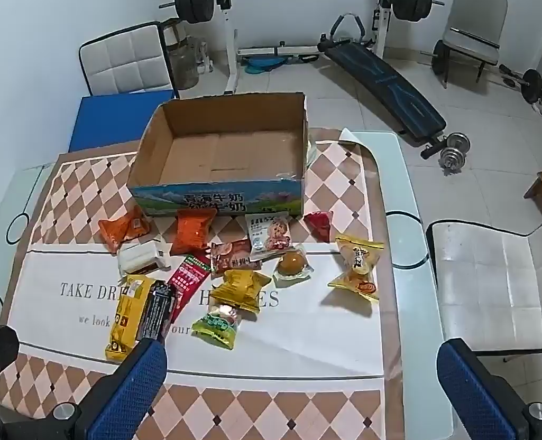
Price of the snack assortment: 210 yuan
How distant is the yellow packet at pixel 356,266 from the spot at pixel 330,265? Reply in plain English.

I get 7.4 centimetres.

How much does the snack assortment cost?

The snack assortment costs 210 yuan.

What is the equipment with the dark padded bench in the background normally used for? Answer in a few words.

Exercise and weight training

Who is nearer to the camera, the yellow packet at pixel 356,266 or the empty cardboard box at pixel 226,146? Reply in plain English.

Pretty sure it's the yellow packet.

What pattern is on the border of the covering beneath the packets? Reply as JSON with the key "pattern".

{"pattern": "diamonds"}

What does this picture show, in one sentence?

An open, empty cardboard box and a scattering of small colorful snack packets sit on a table with a diamond-patterned covering, with exercise equipment on the floor behind.

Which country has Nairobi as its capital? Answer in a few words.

Kenya

